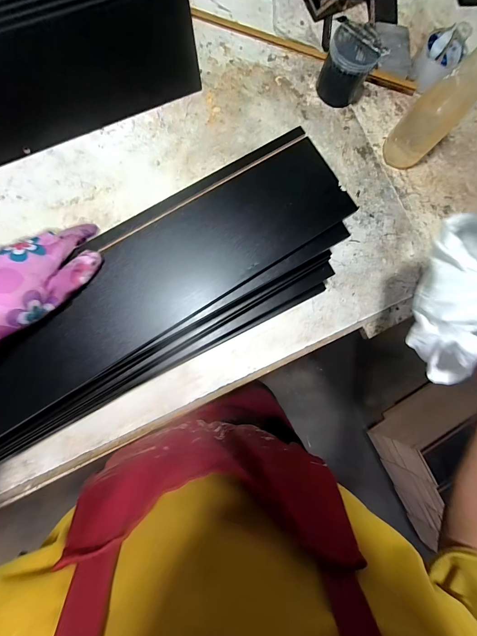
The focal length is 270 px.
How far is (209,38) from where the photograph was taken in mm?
502

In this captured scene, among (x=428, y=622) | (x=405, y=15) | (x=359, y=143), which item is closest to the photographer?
(x=428, y=622)

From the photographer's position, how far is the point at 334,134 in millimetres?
513

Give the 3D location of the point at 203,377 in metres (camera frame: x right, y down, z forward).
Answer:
(-0.055, 0.094, 0.429)

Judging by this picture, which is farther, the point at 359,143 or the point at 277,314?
the point at 359,143

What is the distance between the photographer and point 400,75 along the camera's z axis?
0.555 metres

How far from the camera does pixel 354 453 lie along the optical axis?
1.356m

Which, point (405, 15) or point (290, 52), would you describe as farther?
point (405, 15)

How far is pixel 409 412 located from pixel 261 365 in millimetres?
1086

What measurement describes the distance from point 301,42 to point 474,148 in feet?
1.381

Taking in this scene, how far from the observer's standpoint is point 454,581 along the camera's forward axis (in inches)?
9.20

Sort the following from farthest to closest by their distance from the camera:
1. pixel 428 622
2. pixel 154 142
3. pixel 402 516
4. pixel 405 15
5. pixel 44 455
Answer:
1. pixel 402 516
2. pixel 405 15
3. pixel 154 142
4. pixel 44 455
5. pixel 428 622

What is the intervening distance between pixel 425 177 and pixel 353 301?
31.4 centimetres

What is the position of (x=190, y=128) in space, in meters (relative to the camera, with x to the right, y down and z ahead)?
(-0.083, -0.332, 0.480)

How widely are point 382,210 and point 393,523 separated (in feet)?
4.691

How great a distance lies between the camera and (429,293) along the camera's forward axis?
0.990 feet

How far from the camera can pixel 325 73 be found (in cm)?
49.5

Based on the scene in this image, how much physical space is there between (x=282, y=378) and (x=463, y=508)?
108.4 cm

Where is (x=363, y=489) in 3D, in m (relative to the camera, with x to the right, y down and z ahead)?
(0.598, 0.824, 1.300)

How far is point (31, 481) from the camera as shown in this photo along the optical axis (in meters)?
0.389

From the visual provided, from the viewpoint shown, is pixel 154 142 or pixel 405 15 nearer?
pixel 154 142

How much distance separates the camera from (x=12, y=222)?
42.6cm

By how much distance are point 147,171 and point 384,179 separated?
43.5cm
